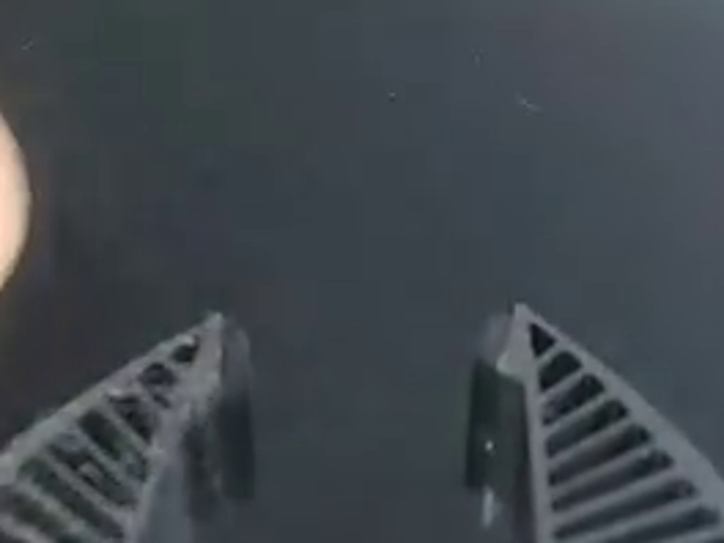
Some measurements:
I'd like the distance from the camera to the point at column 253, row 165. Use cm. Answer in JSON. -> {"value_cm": 38.3}
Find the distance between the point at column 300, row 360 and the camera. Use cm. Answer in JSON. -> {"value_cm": 35.0}
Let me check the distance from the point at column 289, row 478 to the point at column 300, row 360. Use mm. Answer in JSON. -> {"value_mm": 36}
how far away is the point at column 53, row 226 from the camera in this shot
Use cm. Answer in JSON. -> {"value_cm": 33.9}
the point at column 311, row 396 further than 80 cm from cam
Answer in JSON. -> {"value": false}
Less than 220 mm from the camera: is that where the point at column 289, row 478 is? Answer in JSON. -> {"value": false}
